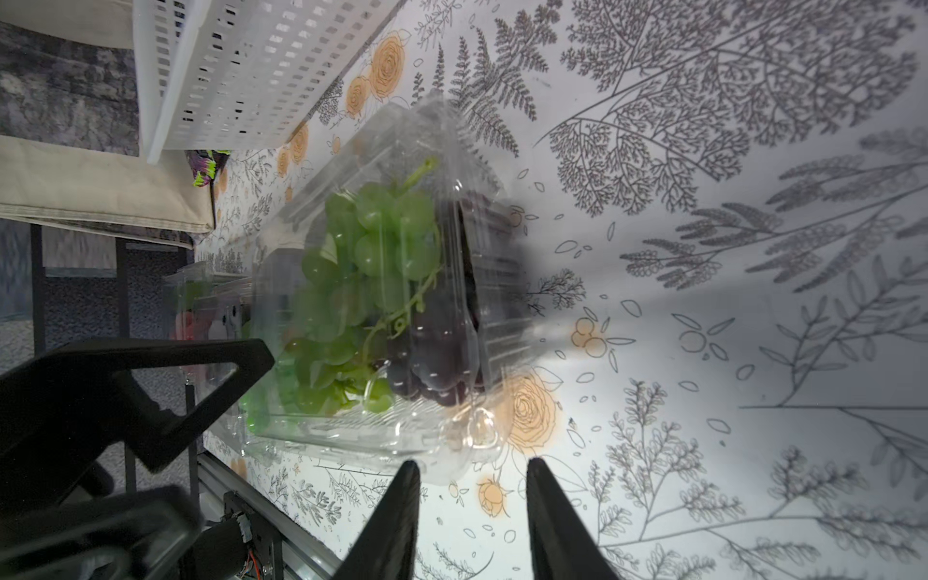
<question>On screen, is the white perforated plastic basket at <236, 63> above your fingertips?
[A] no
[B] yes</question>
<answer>B</answer>
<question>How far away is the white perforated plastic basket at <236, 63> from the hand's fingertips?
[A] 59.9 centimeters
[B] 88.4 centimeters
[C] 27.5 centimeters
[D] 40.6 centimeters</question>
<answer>C</answer>
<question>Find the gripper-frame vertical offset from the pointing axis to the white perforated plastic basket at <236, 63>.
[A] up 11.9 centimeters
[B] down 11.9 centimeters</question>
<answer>A</answer>
